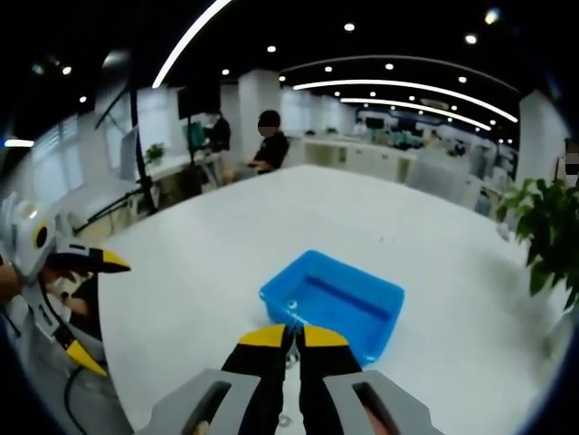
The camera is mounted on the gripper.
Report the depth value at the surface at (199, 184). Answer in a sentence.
The surface at (199, 184) sits about 194 cm away.
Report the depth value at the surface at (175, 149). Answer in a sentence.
The surface at (175, 149) sits about 318 cm away.
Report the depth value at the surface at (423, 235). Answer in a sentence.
The surface at (423, 235) sits about 44 cm away.
